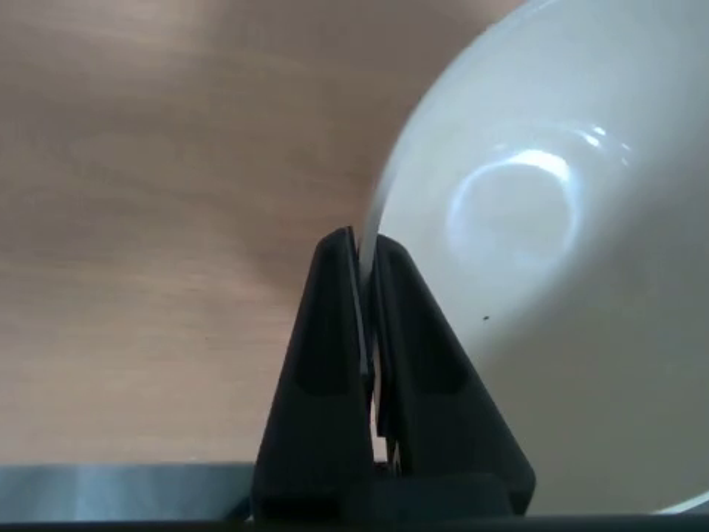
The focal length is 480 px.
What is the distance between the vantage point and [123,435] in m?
0.176

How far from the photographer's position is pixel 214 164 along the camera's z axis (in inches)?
7.33

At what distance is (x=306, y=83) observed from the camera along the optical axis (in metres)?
0.195

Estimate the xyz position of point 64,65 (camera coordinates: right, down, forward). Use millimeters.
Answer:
(-107, -74, 171)

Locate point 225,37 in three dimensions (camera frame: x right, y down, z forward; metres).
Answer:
(-0.051, -0.089, 0.186)

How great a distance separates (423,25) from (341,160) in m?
0.067

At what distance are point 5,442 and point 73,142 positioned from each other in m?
0.112

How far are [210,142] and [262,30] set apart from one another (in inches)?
1.95

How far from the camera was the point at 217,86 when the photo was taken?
0.610 ft

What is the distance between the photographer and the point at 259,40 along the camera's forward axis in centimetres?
18.9

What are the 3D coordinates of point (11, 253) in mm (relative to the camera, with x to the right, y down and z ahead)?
(-124, -5, 165)

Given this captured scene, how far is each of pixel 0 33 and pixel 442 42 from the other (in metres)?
0.170

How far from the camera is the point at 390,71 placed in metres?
0.204

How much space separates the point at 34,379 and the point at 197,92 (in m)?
0.123

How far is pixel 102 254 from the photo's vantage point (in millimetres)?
175

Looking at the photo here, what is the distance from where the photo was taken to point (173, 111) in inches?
7.15

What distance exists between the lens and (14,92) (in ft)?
0.545
